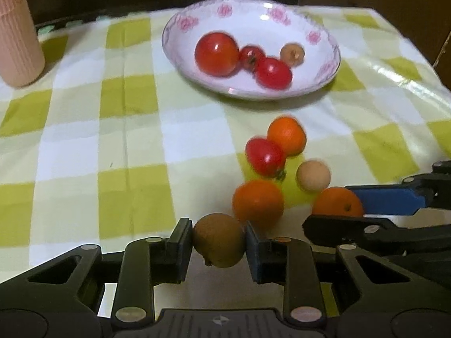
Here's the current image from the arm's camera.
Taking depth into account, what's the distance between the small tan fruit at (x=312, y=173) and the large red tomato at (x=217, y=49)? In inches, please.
~5.5 in
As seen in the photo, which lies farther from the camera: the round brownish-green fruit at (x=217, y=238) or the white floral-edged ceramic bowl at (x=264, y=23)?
The white floral-edged ceramic bowl
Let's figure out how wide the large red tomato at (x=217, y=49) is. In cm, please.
~4.1 cm
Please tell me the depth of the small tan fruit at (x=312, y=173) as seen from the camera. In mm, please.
~213 mm
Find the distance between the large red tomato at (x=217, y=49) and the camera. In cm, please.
~26.0 cm
